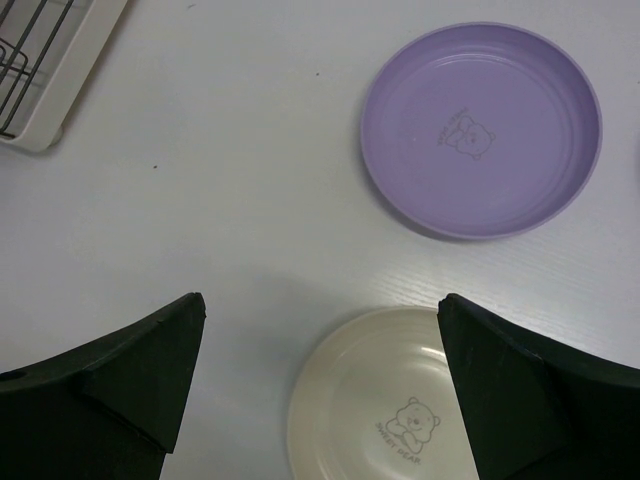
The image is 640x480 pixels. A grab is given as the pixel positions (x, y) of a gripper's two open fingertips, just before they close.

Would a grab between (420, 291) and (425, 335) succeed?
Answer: Yes

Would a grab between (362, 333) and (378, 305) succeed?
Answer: No

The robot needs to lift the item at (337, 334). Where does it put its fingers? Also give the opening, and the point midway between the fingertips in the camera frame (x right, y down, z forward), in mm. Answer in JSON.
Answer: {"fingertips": [[376, 297], [382, 336]], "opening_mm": 33, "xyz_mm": [45, 62, 338]}

